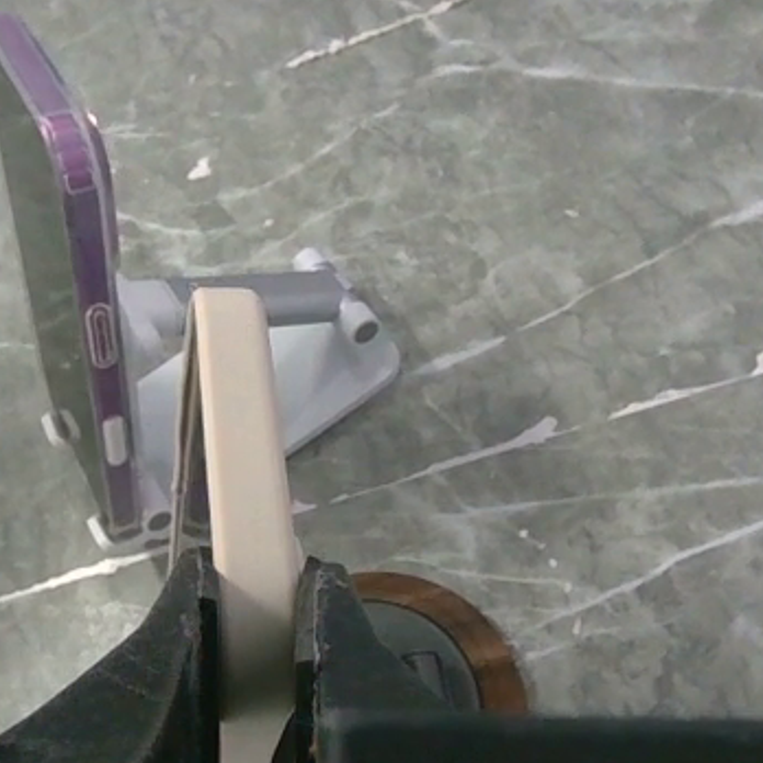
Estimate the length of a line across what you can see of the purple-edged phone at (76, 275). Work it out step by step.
Actual size ≈ 15.2 cm
Opposite edges: (29, 31), (127, 536)
Size in pixels = √((127 − 29)² + (536 − 31)²) = 514 px
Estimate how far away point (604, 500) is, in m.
0.287
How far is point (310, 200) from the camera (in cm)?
38.9
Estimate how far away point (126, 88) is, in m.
0.468
